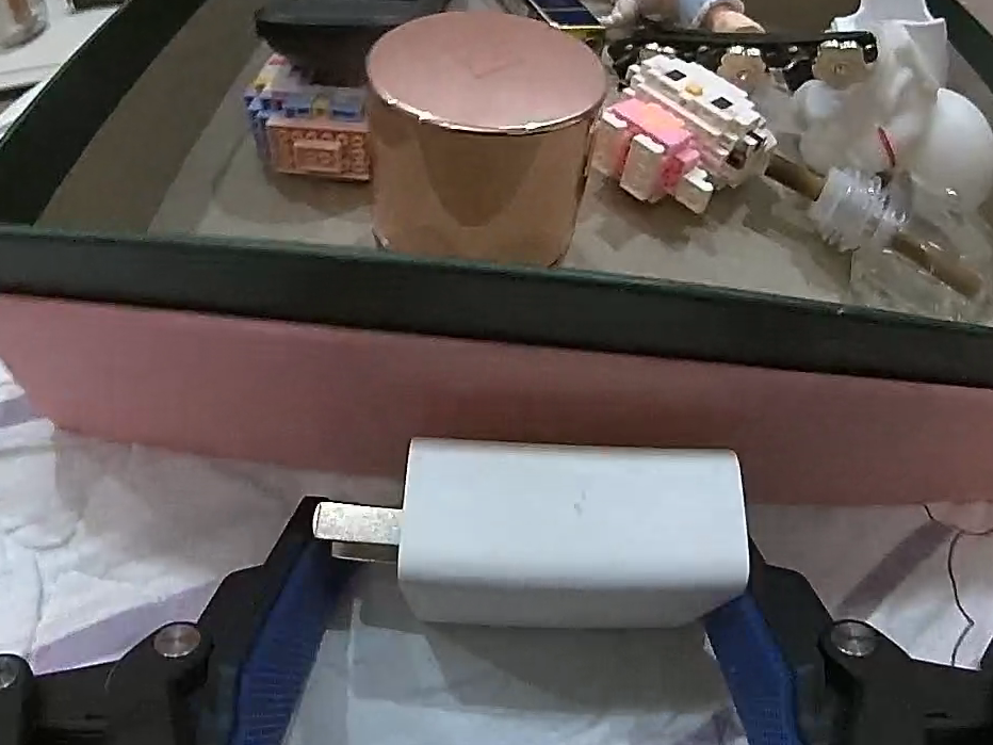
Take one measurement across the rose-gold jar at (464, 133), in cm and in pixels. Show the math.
Real size ≈ 4.0 cm
Edge pixels: (370, 125), (587, 144)
Apparent size = √((587 - 370)² + (144 - 125)²) = 218 px
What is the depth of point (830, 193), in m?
0.16
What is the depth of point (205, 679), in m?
0.07
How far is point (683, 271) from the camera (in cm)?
16.1
